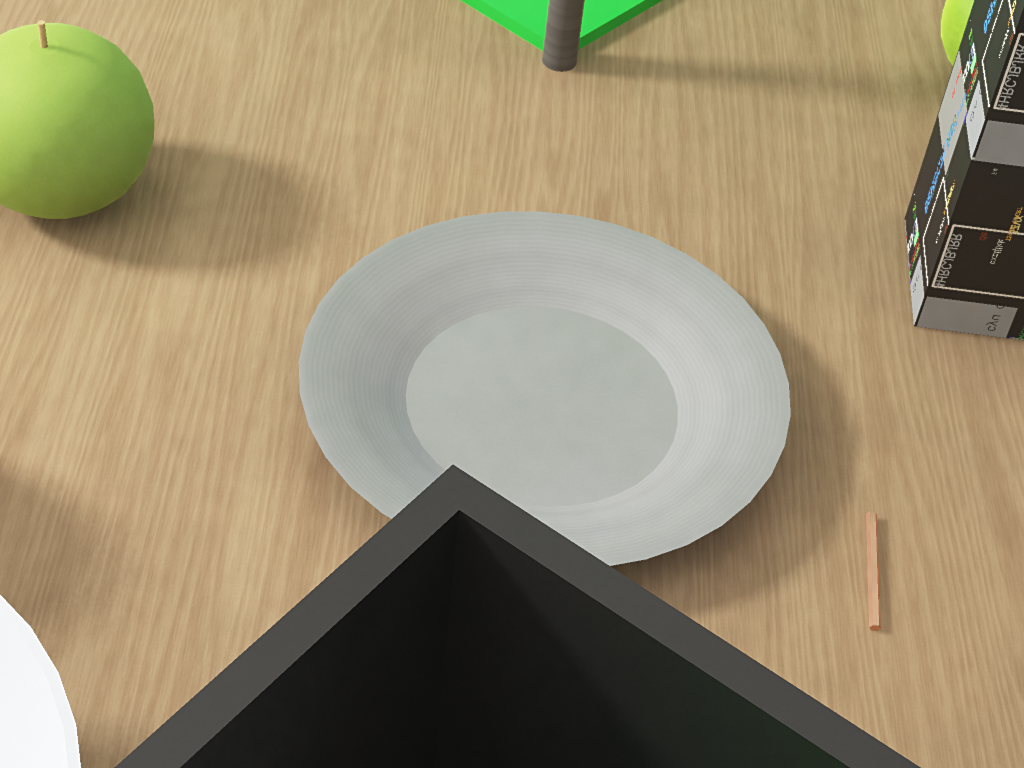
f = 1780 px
estimated depth of the plate located at (549, 379): 62.3 cm.
estimated depth of pixel (150, 84): 72.6 cm.
measured distance pixel (285, 733) to the plate located at (549, 379): 28.9 cm.
pixel (285, 733) depth value: 34.8 cm.
